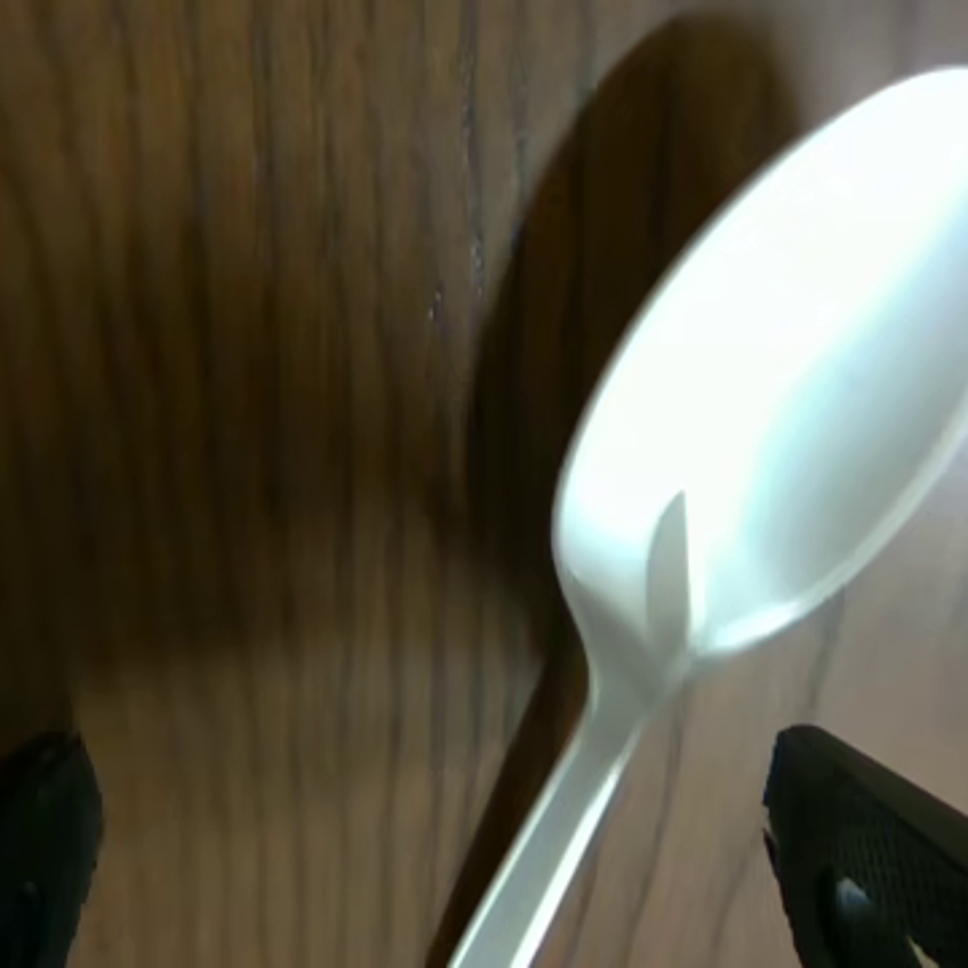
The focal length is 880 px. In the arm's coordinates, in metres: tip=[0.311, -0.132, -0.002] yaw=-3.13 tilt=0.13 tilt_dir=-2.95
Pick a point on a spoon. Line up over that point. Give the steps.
Spoon: pixel (797, 377)
Where the gripper would land: (405, 738)
Error right in the image: about 0.038 m
Error up in the image: about 0.046 m
Image right, in the arm's axes = (cos(yaw), sin(yaw)) = (cos(-3.13), sin(-3.13)) = (-1.000, -0.012)
Image up, in the arm's axes = (-sin(yaw), cos(yaw)) = (0.012, -1.000)
Move = error right * image right + error up * image up = 0.038 * (-1.000, -0.012) + 0.046 * (0.012, -1.000) = (-0.037, -0.046) m
Goal = tip + move = (0.311, -0.132) + (-0.037, -0.046) = (0.274, -0.178) m
Distance to move = sqrt((-0.037)^2 + (-0.046)^2) = 0.059 m
Lined up before moving (within 0.02 m)? 0.059 >= 0.02, so no
